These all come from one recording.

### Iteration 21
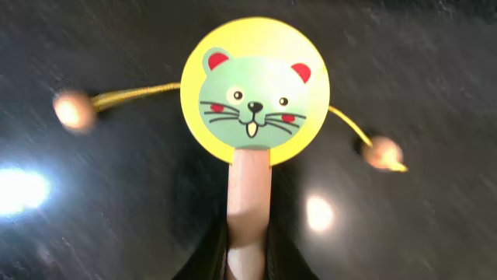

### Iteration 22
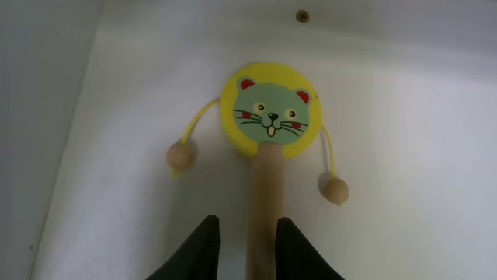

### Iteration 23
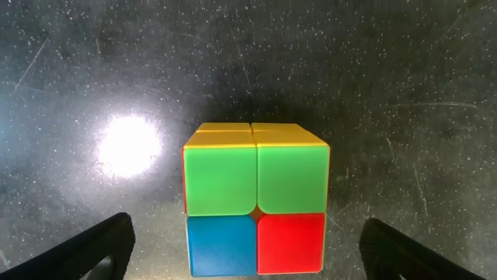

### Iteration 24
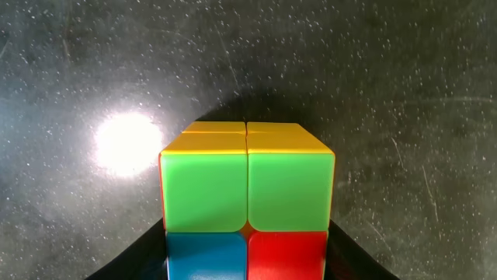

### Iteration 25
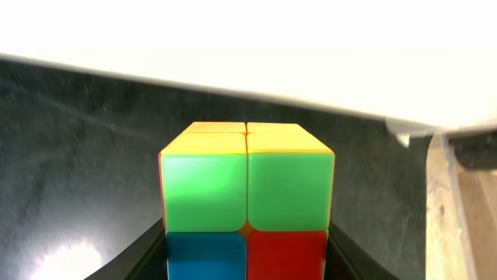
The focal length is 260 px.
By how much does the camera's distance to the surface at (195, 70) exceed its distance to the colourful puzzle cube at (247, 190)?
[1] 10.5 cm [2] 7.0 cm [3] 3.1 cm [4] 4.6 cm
[1]
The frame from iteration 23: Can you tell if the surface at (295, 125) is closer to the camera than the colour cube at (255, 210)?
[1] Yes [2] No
[2]
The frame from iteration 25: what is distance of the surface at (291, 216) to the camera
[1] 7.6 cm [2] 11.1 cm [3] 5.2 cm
[1]
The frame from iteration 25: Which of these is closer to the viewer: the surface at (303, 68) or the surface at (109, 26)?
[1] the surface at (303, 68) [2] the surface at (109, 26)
[2]
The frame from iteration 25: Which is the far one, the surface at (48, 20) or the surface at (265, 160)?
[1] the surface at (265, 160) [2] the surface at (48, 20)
[2]
